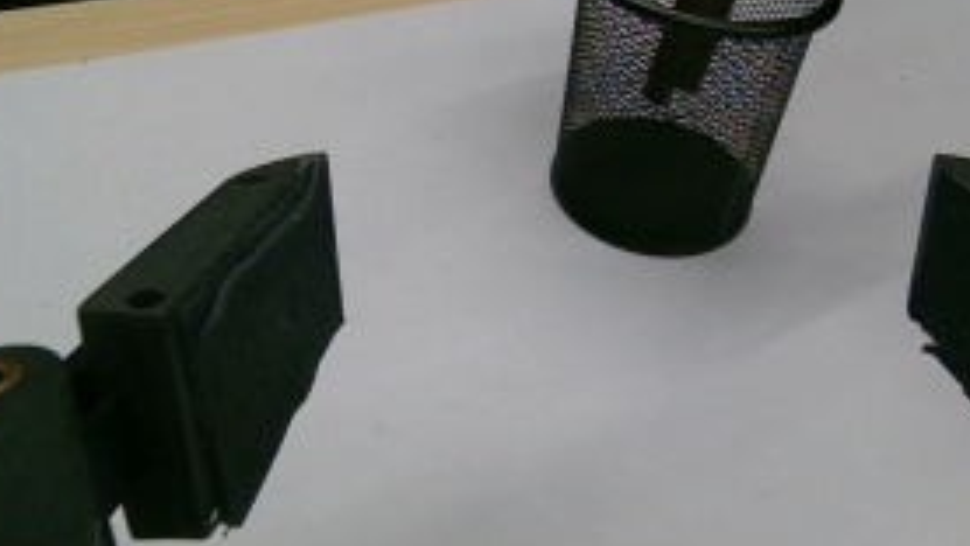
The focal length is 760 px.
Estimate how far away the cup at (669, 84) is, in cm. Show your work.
Actual span ≈ 7.5 cm
Endpoints: (568, 73), (788, 97)
Span in the image = √((788 - 568)² + (97 - 73)²) = 221 px
Depth = focal length × actual span / span in the image = 760 × 7.5 / 221 = 25.8 cm
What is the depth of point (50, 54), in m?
0.36
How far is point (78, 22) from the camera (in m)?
0.39
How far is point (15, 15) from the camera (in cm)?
38.7
